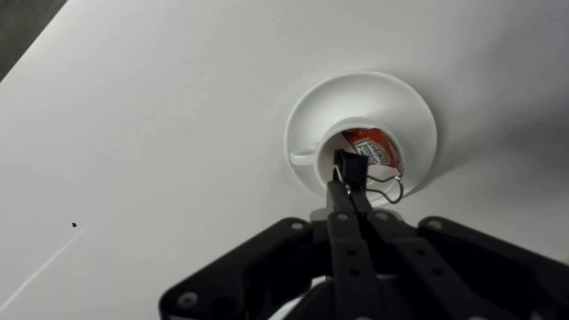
The distance from the red ketchup packet near (x=378, y=144) to the small black binder clip near (x=354, y=167) is 6.2 centimetres.
The estimated depth of the red ketchup packet near (x=378, y=144) from the camera is 22.1 centimetres.
The camera is separated from the white tea cup near (x=326, y=155) by 23.4 centimetres.
The camera is separated from the white saucer near (x=355, y=91) by 25.0 centimetres.
The distance between the lens and the small black binder clip near (x=354, y=167) is 16.7 centimetres.
From where the picture was taken, the spot at (x=522, y=58) is about 23.2 centimetres away.
Straight-line distance, the white saucer near (x=355, y=91) to the white tea cup near (x=326, y=155): 5.7 centimetres.
The camera's distance to the spot at (x=271, y=249) comes out to 10.6 centimetres.
